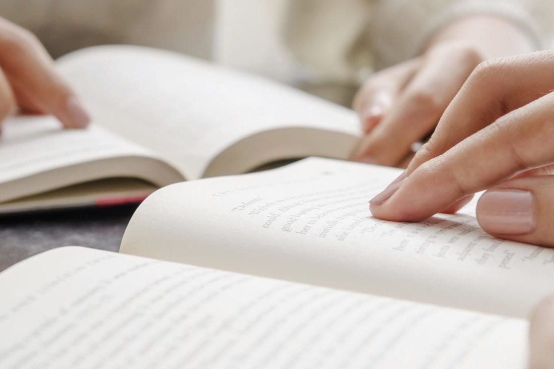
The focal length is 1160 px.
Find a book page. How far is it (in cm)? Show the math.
Location: (204, 110)
Endpoints: (58, 68), (353, 144)
Size in the image = sqrt((353 - 58)^2 + (144 - 68)^2) = 305 px
Physical size ≈ 14.0 cm
Distance from the camera = focal length * physical size / size in the image = 1160 * 14.0 / 305 = 53.2 cm
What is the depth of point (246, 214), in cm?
38.1
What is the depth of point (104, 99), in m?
0.58
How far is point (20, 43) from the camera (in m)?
0.53
